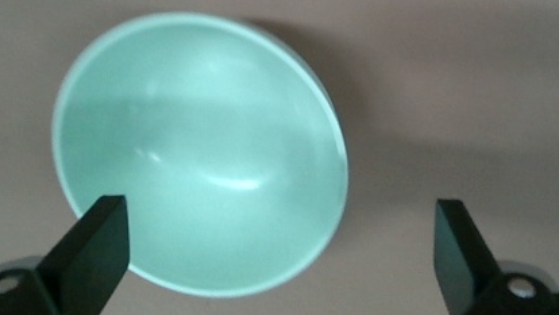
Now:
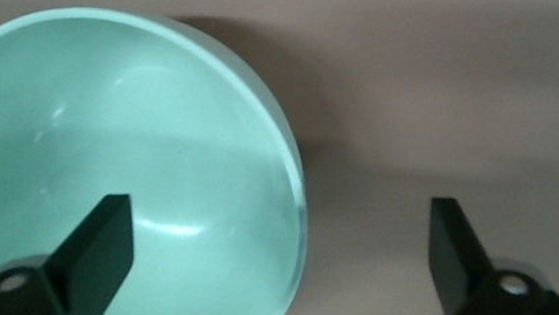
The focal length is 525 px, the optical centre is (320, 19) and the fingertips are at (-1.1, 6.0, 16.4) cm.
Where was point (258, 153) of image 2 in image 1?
[310, 124]
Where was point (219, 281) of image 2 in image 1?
[272, 224]
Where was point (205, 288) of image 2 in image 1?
[261, 230]
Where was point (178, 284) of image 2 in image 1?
[238, 227]
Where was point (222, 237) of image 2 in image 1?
[274, 190]
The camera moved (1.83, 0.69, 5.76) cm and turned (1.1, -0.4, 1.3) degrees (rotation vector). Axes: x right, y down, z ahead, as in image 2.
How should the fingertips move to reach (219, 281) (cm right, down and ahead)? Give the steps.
Match in image 1: (272, 224)
Lens distortion: small
With the camera's turn undone = (272, 224) rotated by (-1.1, 0.4, -1.3) degrees = (280, 237)
Parallax in x = 280 − 219 = 61 px
Pixels from centre = 280 − 320 = -40 px
Depth = (focal length × move right − pixels from centre × move ahead) ÷ parallax = (525 × 1.83 − (-40) × 5.76) ÷ 61 = (960.75 − (-230.4)) ÷ 61 = 1191.15 ÷ 61 = 19.5 cm
Right of the camera = (x − centre x) × depth ÷ focal length = (219 − 320) × 19.5 ÷ 525 = -3.8 cm
Down from the camera = (y − centre y) × depth ÷ focal length = (281 − 19) × 19.5 ÷ 525 = 9.7 cm
Offset = (right, down, depth) − fingertips = (-3.8, 9.7, 19.5) − (-1.1, 6.0, 16.4) = (-2.7, 3.7, 3.1) cm
Would closing now pinch that exact spot? no
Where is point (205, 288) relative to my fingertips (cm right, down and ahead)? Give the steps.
Match in image 1: (261, 230)
Lens distortion: small
With the camera's turn undone = (261, 230) rotated by (-1.1, 0.4, -1.3) degrees = (269, 243)
Parallax in x = 269 − 205 = 64 px
Pixels from centre = 269 − 320 = -51 px
Depth = (focal length × move right − pixels from centre × move ahead) ÷ parallax = (525 × 1.83 − (-51) × 5.76) ÷ 64 = (960.75 − (-293.76)) ÷ 64 = 1254.51 ÷ 64 = 19.6 cm
Right of the camera = (x − centre x) × depth ÷ focal length = (205 − 320) × 19.6 ÷ 525 = -4.3 cm
Down from the camera = (y − centre y) × depth ÷ focal length = (288 − 19) × 19.6 ÷ 525 = 10.0 cm
Offset = (right, down, depth) − fingertips = (-4.3, 10.0, 19.6) − (-1.1, 6.0, 16.4) = (-3.2, 4.0, 3.2) cm
Would closing now pinch that exact spot? no
